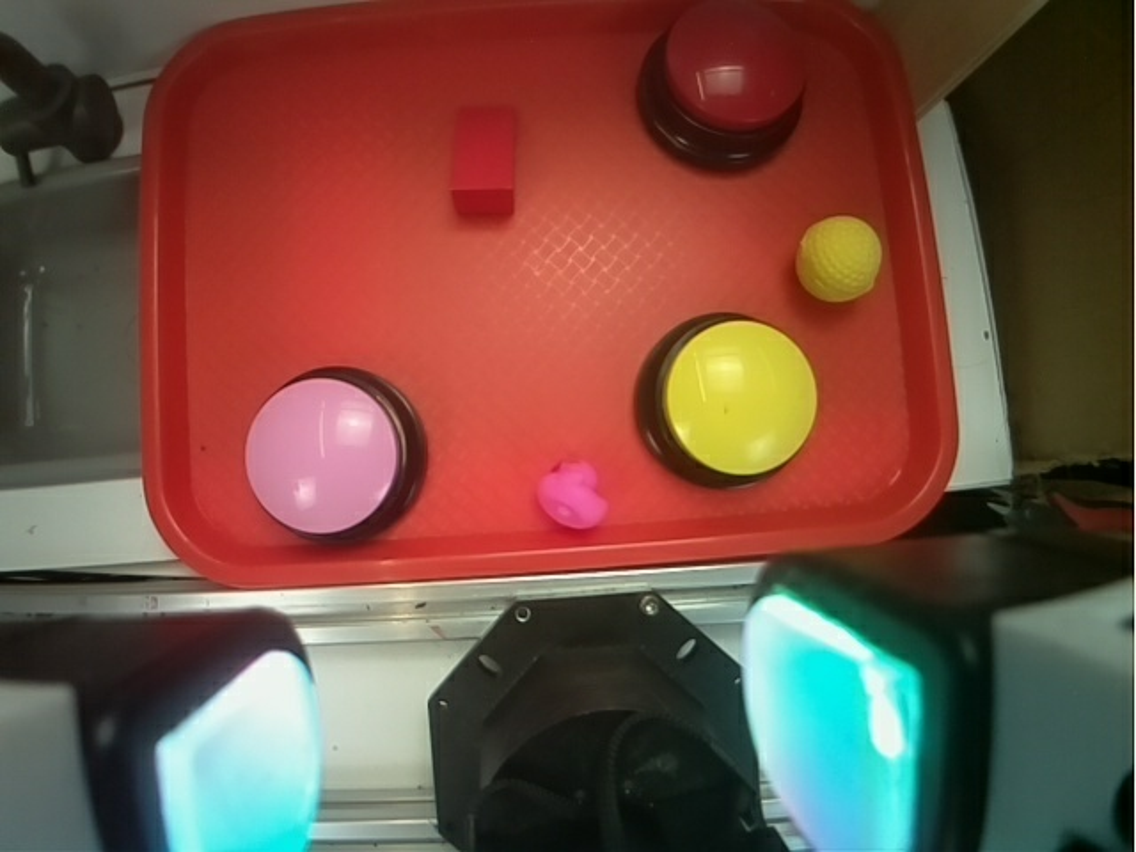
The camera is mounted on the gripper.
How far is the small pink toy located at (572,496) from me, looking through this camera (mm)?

about 272 millimetres

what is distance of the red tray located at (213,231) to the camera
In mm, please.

about 296 millimetres

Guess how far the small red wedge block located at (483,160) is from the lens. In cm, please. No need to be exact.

about 28 centimetres

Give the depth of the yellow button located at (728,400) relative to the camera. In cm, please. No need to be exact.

about 26 centimetres

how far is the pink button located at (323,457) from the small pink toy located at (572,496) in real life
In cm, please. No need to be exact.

about 11 centimetres

